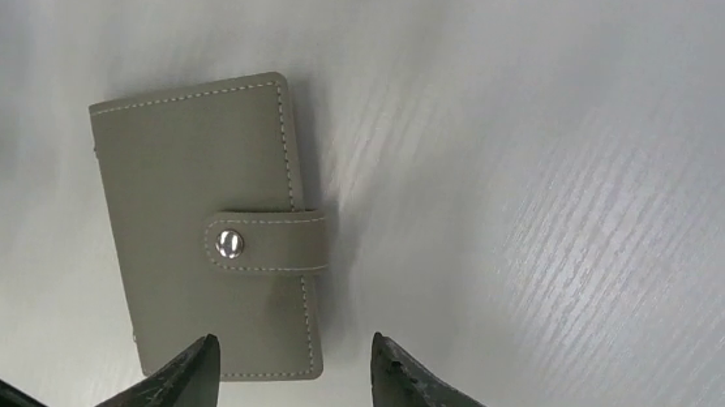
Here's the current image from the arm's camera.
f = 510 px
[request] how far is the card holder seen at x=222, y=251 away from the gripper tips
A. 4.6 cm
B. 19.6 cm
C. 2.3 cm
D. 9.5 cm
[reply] A
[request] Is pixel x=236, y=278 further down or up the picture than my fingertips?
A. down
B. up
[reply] B
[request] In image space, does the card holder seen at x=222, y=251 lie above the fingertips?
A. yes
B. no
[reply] A
